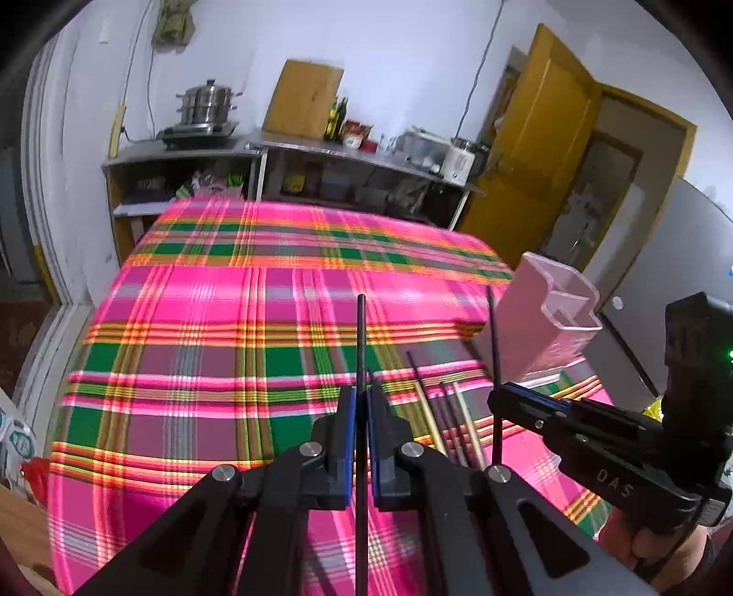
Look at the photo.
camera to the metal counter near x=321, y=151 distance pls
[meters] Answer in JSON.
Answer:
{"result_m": 1.004}
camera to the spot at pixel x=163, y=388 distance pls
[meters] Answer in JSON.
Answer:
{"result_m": 0.194}
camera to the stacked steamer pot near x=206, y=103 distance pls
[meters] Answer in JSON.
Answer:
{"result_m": 0.779}
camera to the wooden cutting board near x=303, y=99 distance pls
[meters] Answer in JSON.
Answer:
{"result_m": 1.090}
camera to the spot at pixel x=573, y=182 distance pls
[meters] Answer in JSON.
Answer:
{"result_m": 2.484}
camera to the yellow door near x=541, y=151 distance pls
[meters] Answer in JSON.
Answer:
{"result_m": 1.250}
